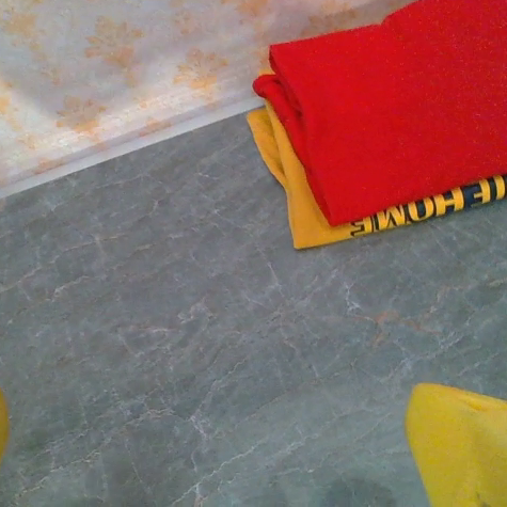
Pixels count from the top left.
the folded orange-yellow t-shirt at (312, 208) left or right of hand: right
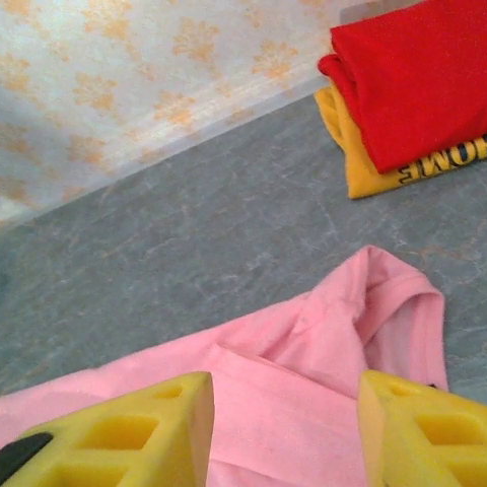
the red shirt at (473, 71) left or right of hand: right
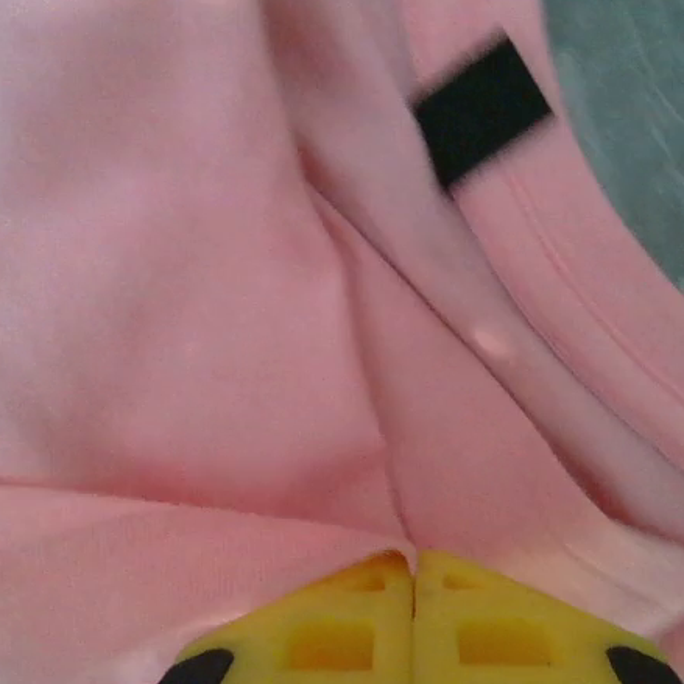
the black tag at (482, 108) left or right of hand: right
